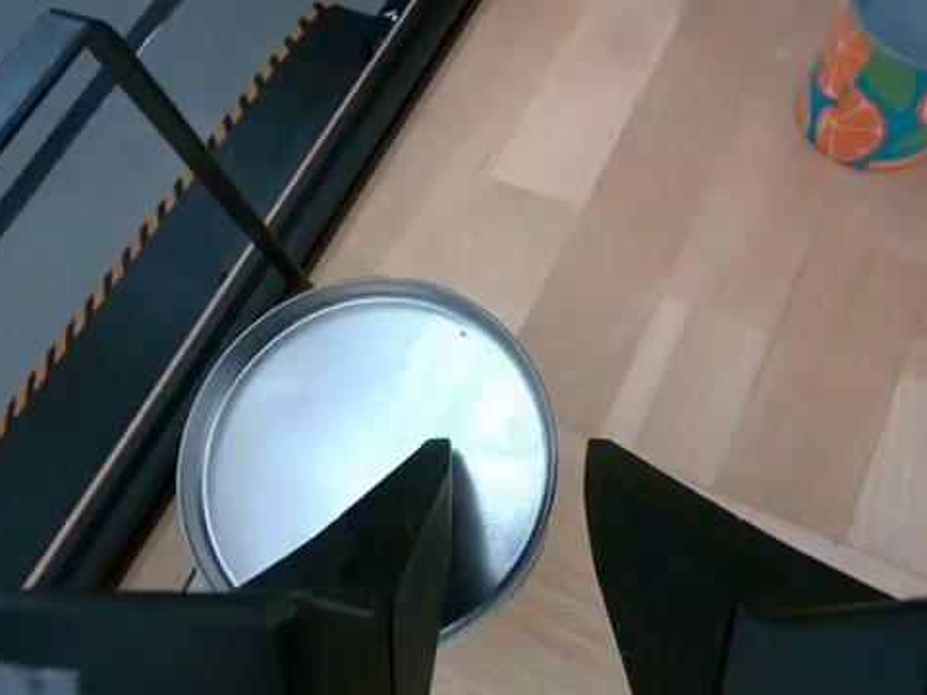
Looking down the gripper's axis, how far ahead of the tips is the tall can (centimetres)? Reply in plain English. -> The approach-axis offset between the TCP and the tall can is 15 cm.
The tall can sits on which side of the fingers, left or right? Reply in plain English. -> Compared with the jaws, the tall can is off to the right.
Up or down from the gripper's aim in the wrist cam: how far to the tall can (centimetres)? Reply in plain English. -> For the arm to point straight at the tall can, its up/down shift in the gripper's own frame is 8 cm up.
